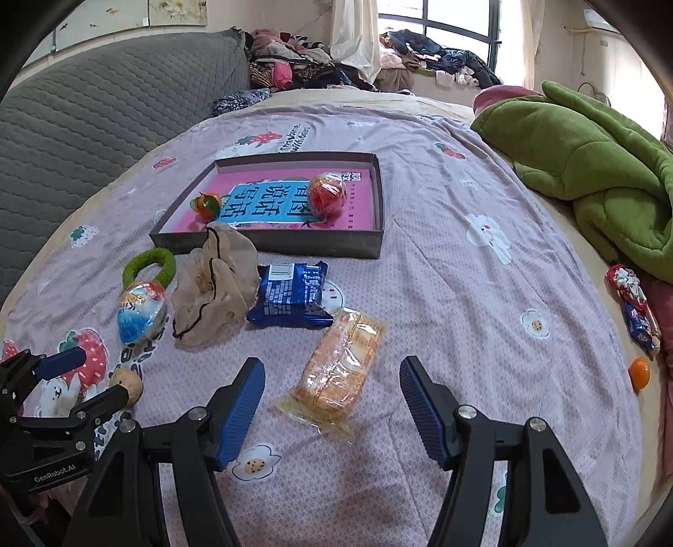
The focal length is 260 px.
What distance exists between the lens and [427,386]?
9.0 centimetres

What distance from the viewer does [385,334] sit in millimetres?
208

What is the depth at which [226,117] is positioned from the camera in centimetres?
76.7

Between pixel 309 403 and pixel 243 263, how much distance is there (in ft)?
0.391

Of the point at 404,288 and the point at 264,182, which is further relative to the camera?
the point at 264,182

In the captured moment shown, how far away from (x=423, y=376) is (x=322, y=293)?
0.150 meters

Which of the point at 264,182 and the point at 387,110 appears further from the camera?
the point at 387,110

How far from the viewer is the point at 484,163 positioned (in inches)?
17.55

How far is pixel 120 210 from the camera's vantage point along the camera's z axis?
36.9 centimetres

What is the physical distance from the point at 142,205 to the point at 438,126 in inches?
30.71

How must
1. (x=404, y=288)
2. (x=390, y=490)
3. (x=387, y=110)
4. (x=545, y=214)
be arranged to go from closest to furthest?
(x=390, y=490)
(x=404, y=288)
(x=545, y=214)
(x=387, y=110)

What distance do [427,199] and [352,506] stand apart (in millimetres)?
376

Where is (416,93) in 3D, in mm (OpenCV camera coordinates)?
(828, -2027, 1921)

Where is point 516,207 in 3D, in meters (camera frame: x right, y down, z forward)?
(0.312, -0.149, 0.343)

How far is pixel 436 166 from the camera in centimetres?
42.1

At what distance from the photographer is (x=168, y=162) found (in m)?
0.500

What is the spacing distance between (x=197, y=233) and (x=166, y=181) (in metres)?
0.309

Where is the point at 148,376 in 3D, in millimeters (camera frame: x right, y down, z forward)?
(-160, 71, 173)

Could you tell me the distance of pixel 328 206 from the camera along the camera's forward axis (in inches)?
11.25

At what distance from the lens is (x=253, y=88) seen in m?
1.254

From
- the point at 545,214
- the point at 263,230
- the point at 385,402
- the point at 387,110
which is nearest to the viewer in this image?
the point at 385,402

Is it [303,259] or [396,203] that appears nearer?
[303,259]

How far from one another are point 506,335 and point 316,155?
0.393 metres
